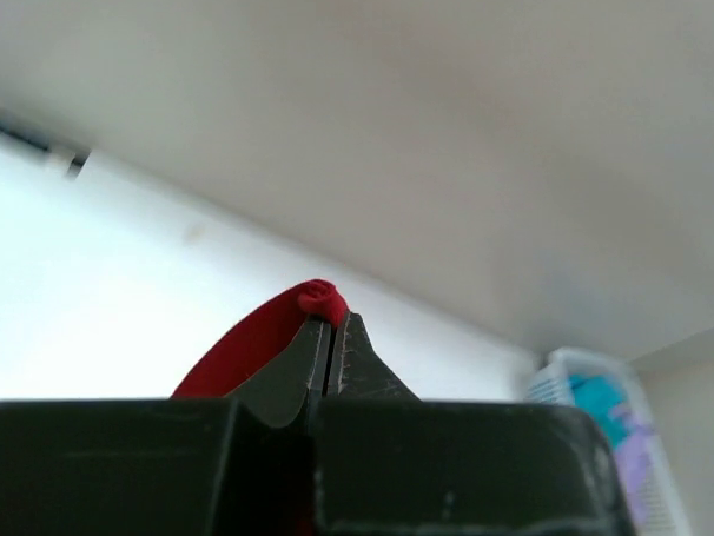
The distance from the camera to the spot at (364, 98) comes out to 0.496 meters.
Seen from the camera, the spot at (126, 299) lies at a depth of 0.513 meters.
From the lens, the spot at (622, 279) is about 0.712 meters away.
The distance from the camera to the spot at (476, 173) is 0.568 meters.
Between the spot at (364, 98) and the spot at (398, 46), the distance is 0.068 meters.
